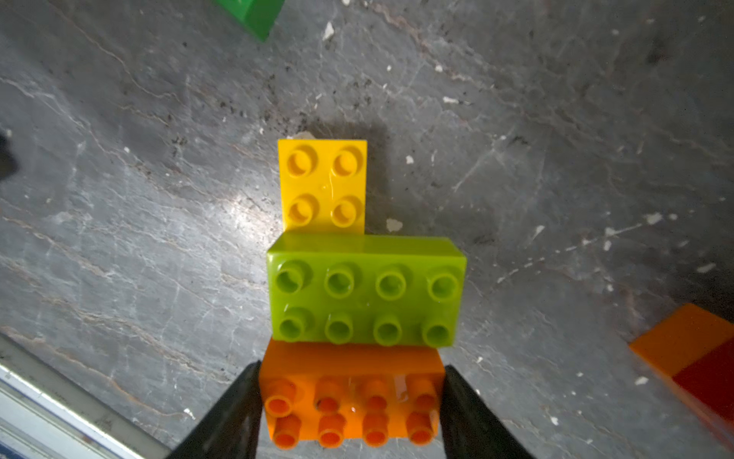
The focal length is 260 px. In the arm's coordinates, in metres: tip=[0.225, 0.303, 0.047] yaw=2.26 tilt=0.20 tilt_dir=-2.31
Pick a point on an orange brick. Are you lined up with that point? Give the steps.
Orange brick: pixel (348, 391)
Where the gripper would land: (356, 376)
Gap right in the image ≈ -0.002 m
Gap up in the image ≈ 0.002 m
Image right, in the arm's axes = (cos(yaw), sin(yaw)) = (cos(2.26), sin(2.26)) = (-0.636, 0.772)
Image up, in the arm's axes = (-sin(yaw), cos(yaw)) = (-0.772, -0.636)
Move = gap right × image right + gap up × image up = -0.002 × (-0.636, 0.772) + 0.002 × (-0.772, -0.636) = (0.000, -0.003) m
Goal = tip + move = (0.225, 0.303) + (0.000, -0.003) = (0.225, 0.300) m
Distance to move = √(0.000² + (-0.003)²) = 0.003 m
Lined up (within 0.02 m)? 0.003 < 0.02, so yes
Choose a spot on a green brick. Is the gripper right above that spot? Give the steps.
Green brick: pixel (355, 287)
Where the gripper would land: (356, 376)
Gap right in the image ≈ 0.000 m
Gap up in the image ≈ 0.034 m
Image right, in the arm's axes = (cos(yaw), sin(yaw)) = (cos(2.26), sin(2.26)) = (-0.636, 0.772)
Image up, in the arm's axes = (-sin(yaw), cos(yaw)) = (-0.772, -0.636)
Move = gap right × image right + gap up × image up = 0.000 × (-0.636, 0.772) + 0.034 × (-0.772, -0.636) = (-0.026, -0.022) m
Goal = tip + move = (0.225, 0.303) + (-0.026, -0.022) = (0.199, 0.281) m
Distance to move = √((-0.026)² + (-0.022)²) = 0.034 m
Lined up (within 0.02 m)? 0.034 ≥ 0.02, so no
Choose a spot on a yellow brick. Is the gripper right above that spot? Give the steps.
Yellow brick: pixel (322, 166)
Where the gripper would land: (356, 376)
Gap right in the image ≈ -0.013 m
Gap up in the image ≈ 0.069 m
Image right, in the arm's axes = (cos(yaw), sin(yaw)) = (cos(2.26), sin(2.26)) = (-0.636, 0.772)
Image up, in the arm's axes = (-sin(yaw), cos(yaw)) = (-0.772, -0.636)
Move = gap right × image right + gap up × image up = -0.013 × (-0.636, 0.772) + 0.069 × (-0.772, -0.636) = (-0.045, -0.054) m
Goal = tip + move = (0.225, 0.303) + (-0.045, -0.054) = (0.180, 0.249) m
Distance to move = √((-0.045)² + (-0.054)²) = 0.070 m
Lined up (within 0.02 m)? 0.070 ≥ 0.02, so no
